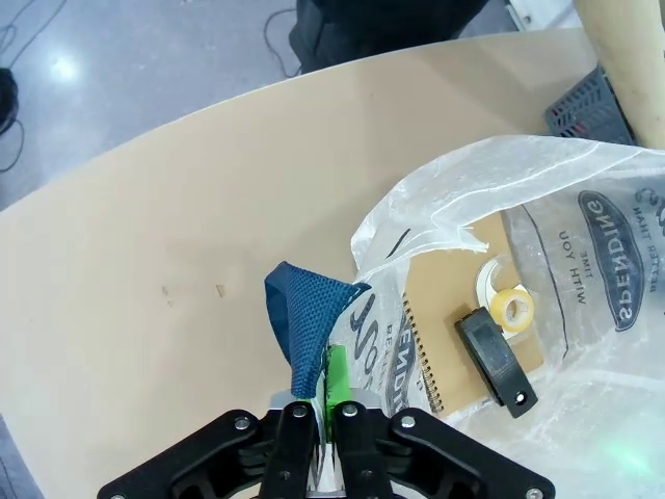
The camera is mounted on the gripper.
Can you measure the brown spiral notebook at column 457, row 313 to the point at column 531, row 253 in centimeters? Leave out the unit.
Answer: 10.9
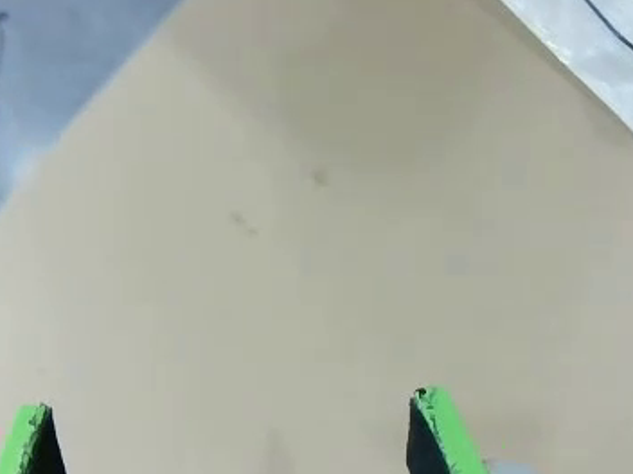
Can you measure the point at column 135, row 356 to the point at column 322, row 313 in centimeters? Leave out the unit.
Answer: 13.7
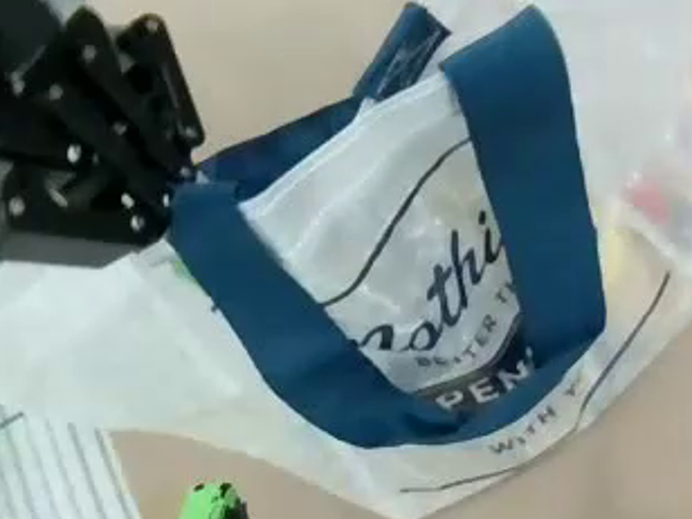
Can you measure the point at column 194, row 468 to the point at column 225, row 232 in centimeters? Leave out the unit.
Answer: 32.0
